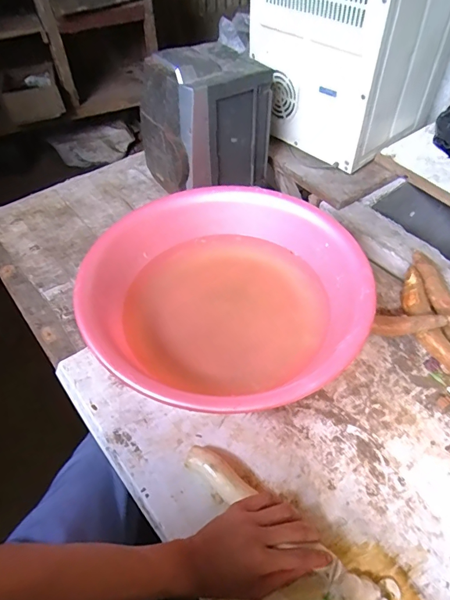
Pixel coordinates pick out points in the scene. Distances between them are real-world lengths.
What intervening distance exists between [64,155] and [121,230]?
1.647 metres

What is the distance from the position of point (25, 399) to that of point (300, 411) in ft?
3.331

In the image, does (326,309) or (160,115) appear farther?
(160,115)

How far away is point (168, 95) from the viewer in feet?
2.456

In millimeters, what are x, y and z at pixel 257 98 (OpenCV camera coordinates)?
(63, -394, 803)

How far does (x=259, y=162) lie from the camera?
90.5 cm

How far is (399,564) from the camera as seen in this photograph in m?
0.458

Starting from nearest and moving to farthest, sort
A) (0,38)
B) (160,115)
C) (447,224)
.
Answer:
(160,115)
(447,224)
(0,38)

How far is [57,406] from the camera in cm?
128.6

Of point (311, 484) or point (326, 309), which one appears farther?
point (326, 309)

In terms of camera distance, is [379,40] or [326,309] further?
[379,40]

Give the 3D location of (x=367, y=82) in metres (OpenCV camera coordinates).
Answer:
(0.259, -0.397, 0.750)

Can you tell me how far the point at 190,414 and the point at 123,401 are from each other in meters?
0.100

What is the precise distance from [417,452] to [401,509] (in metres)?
0.078

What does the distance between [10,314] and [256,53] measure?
3.873 ft

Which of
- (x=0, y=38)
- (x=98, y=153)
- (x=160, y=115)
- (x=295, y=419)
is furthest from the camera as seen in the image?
(x=98, y=153)

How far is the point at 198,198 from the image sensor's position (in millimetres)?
725

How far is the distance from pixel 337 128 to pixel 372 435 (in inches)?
24.15

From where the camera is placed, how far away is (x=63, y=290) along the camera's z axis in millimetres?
727

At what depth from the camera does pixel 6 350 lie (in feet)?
4.324

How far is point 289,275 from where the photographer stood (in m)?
0.704

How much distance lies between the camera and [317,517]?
1.596 ft

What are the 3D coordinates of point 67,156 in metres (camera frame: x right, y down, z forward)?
(-0.802, -0.731, 2.096)
